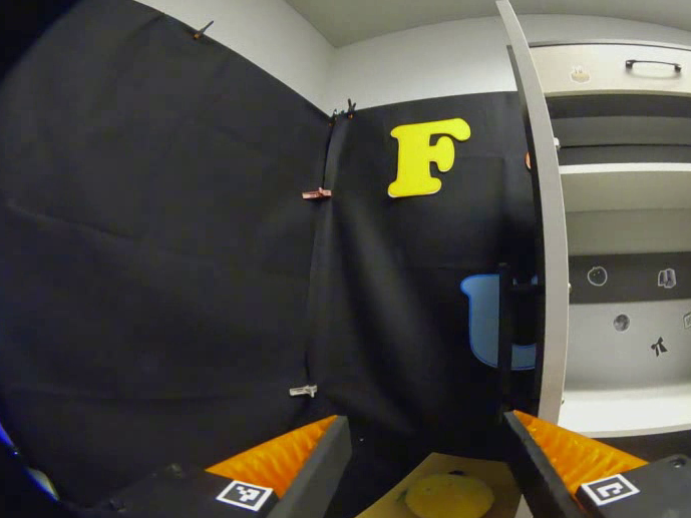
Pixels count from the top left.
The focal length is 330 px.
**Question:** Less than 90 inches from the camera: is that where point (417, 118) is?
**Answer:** yep

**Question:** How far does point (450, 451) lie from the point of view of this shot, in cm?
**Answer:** I'd say 97.5 centimeters.

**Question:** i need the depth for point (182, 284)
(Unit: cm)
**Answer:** The depth is 68.8 centimeters.

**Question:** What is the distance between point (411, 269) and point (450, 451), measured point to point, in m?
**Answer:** Around 0.828 meters, point to point.

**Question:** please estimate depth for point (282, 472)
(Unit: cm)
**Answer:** It's about 8.8 centimeters away.

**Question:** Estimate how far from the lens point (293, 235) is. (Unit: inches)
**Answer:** Maybe 39.7 inches.

